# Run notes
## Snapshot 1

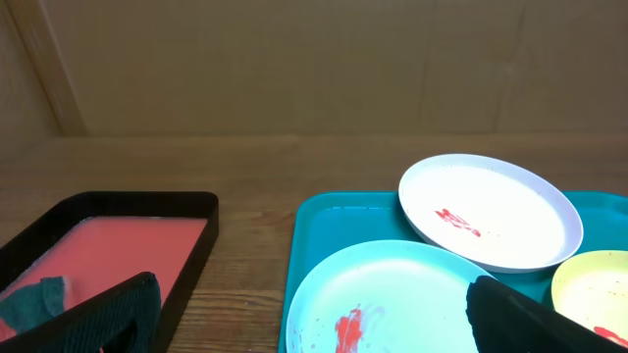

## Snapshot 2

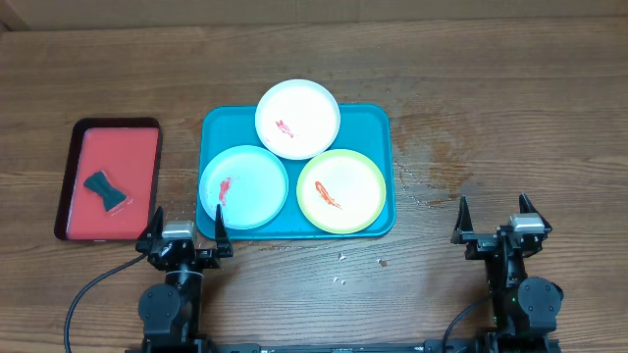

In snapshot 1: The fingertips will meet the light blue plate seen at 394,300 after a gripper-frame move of 0.070 metres to the right, 0.148 metres down and 0.133 metres forward.
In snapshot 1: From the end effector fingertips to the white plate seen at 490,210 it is 0.349 metres.
